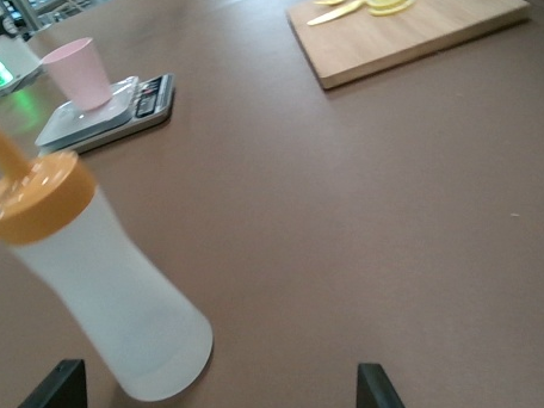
distance camera point <517, 344>
Measure in millimetres.
Approximately 245 mm.
Depth-wise, which is further back, point <162, 136> or point <369, 111>?
Point <162, 136>.
So how far is point <369, 111> from point <433, 396>, in millimetres?
Approximately 308 mm.
Report the point-to-point distance between point <162, 136> and point <463, 381>. Measure in millimetres.
Approximately 467 mm.
By what amount is point <433, 396> deeper than point <80, 199>, in millimetres?
Approximately 36 mm.
In this picture, how far from the camera is point <463, 381>, in millimetres?
Approximately 239 mm.
does the camera sit more than 940 mm from point <199, 199>
(Y/N)
N.
